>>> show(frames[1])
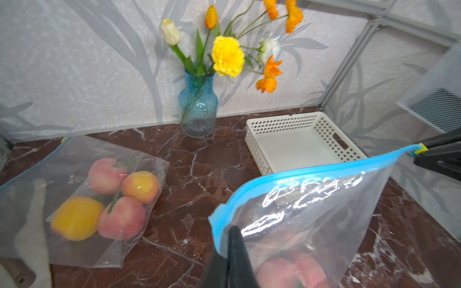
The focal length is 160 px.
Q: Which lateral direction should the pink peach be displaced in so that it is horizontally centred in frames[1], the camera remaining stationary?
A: right
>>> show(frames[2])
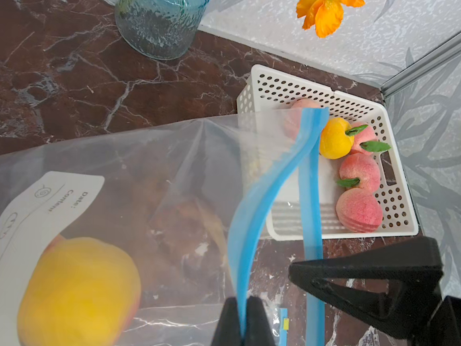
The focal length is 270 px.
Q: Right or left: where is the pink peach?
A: right
